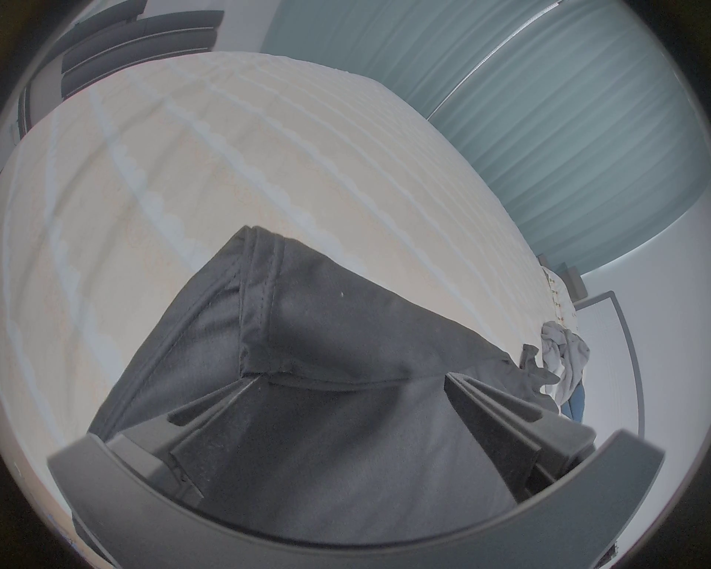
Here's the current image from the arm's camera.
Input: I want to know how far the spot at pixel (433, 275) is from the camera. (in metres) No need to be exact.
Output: Maybe 0.20 metres.
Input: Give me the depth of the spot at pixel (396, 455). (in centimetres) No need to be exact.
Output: It's roughly 10 centimetres from the lens.
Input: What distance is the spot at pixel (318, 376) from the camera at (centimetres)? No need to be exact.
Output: It's 10 centimetres away.
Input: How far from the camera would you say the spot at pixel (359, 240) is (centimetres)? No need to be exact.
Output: Estimated at 16 centimetres.
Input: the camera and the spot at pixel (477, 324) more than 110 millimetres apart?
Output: Yes.
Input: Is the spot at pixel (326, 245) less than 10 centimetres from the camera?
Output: No.
